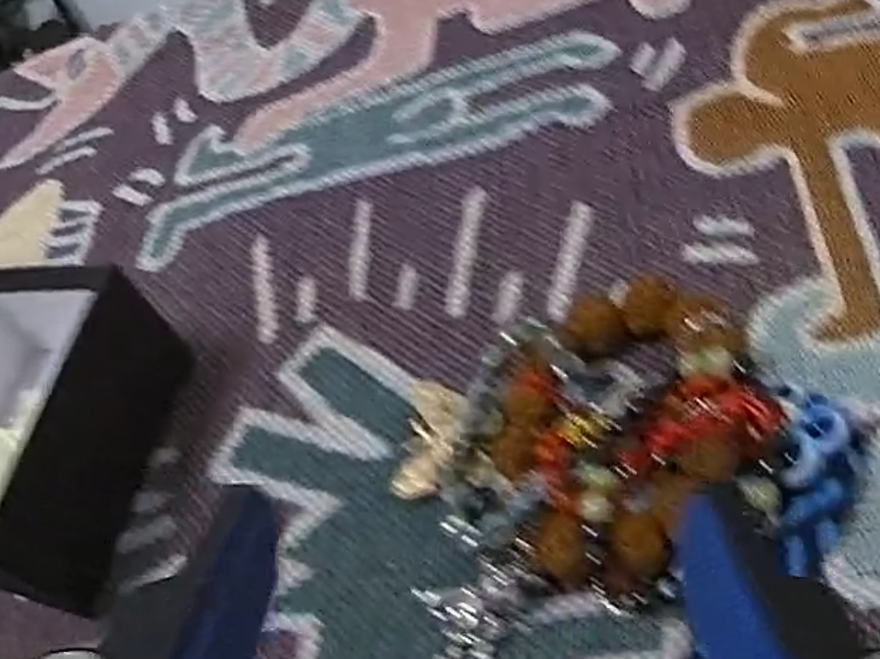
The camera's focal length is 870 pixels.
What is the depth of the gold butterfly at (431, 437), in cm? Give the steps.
Real size: about 3.9 cm
Edge pixels: (417, 499), (443, 386)
Size in pixels = sqrt((443 - 417)^2 + (499 - 386)^2) = 116 px
Depth = focal length * real size / size in pixels = 870 * 3.9 / 116 = 29.2 cm
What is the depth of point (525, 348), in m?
0.272
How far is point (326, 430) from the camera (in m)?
0.300
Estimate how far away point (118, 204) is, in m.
0.434
